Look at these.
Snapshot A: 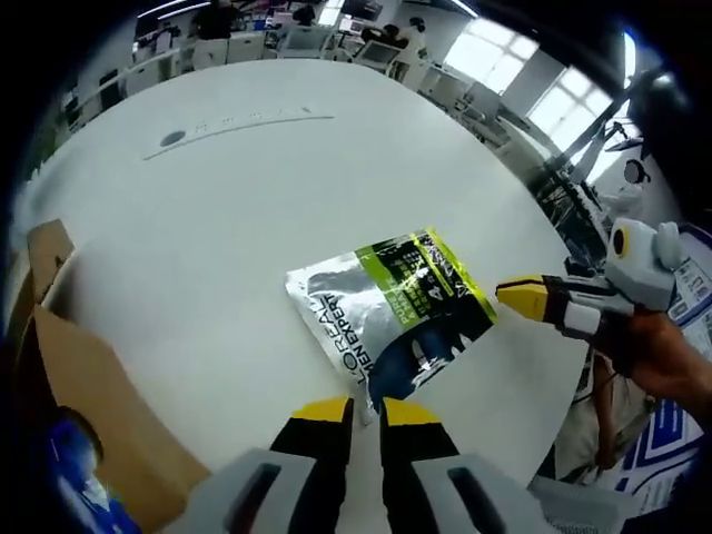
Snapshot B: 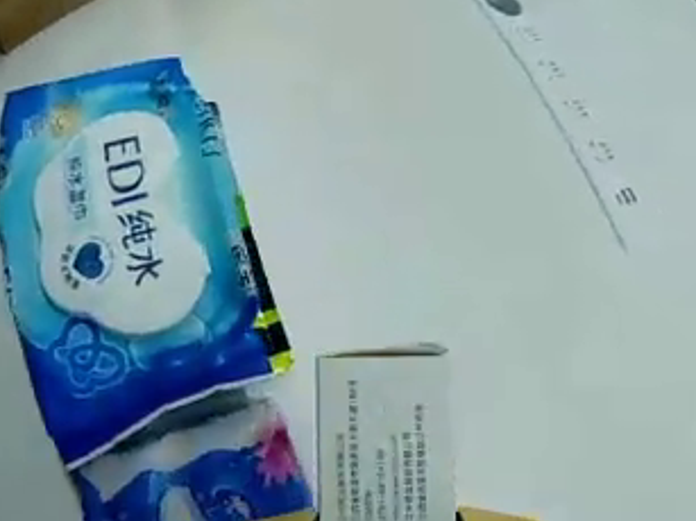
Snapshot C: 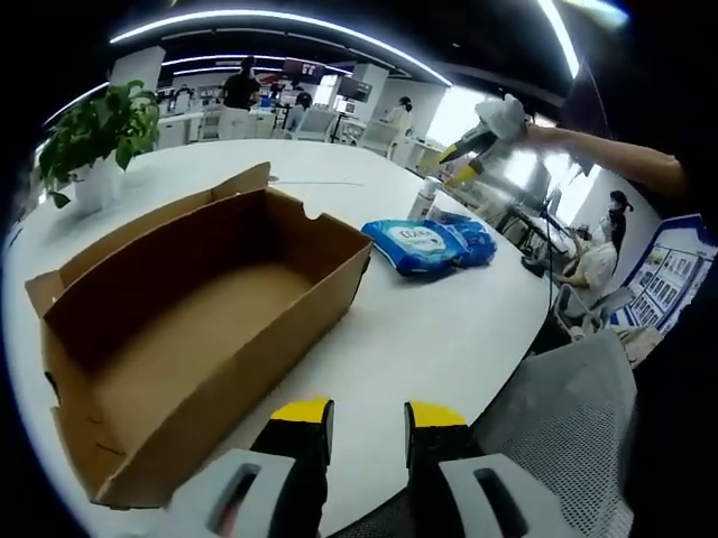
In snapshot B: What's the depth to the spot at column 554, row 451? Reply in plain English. Close to 241 millimetres.
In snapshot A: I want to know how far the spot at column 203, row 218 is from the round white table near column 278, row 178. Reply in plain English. Estimated: 86 millimetres.
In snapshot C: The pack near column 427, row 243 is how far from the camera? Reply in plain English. 366 millimetres, roughly.
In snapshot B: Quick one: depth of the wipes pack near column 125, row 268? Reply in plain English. I'd estimate 184 millimetres.
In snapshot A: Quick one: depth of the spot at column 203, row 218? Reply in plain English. Its depth is about 161 millimetres.
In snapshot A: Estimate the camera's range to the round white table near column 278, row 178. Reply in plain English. I'd estimate 205 millimetres.
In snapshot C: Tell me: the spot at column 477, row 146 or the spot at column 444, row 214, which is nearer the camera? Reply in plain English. Closer: the spot at column 477, row 146
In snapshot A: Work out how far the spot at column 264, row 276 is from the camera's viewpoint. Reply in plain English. I'd say 160 millimetres.
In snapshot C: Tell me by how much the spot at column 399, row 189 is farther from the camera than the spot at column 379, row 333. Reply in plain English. About 425 millimetres further away.
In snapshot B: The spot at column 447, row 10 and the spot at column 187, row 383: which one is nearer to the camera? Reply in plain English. I'd say the spot at column 187, row 383.
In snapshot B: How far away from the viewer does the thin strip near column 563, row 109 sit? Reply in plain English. Estimated at 345 millimetres.
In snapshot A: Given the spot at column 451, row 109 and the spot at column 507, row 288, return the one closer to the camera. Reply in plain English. That would be the spot at column 507, row 288.
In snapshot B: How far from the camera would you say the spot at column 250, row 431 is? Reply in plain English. The camera is 171 millimetres from the spot at column 250, row 431.
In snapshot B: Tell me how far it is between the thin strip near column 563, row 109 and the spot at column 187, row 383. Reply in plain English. Looks like 337 millimetres.
